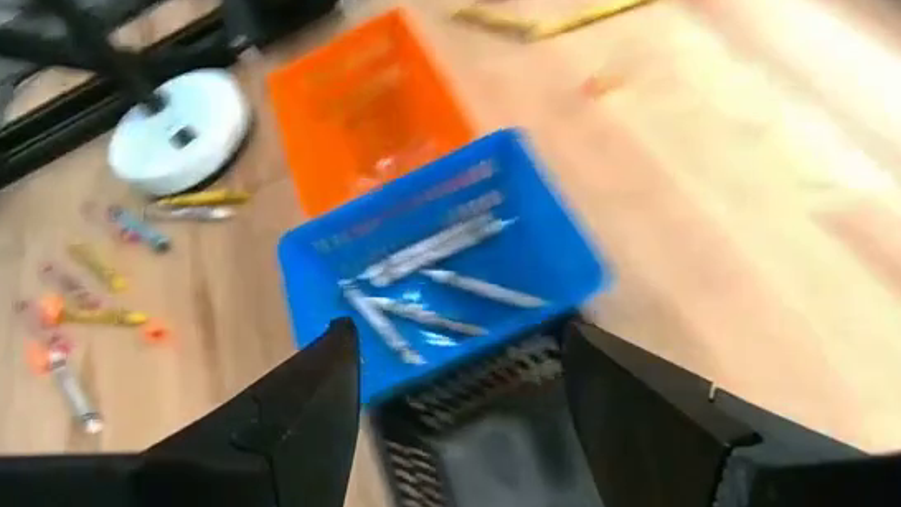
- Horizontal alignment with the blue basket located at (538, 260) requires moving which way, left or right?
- right
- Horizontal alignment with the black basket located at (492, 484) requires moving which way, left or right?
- right
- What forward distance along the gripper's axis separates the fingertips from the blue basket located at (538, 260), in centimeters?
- approx. 20.0 cm
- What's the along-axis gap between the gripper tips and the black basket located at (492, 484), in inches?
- approx. 4.5 in
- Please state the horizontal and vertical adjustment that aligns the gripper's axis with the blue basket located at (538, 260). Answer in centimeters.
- right: 6.0 cm, down: 6.1 cm
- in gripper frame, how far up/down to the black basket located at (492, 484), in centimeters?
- down: 14.7 cm
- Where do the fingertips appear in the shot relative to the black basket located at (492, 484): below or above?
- above
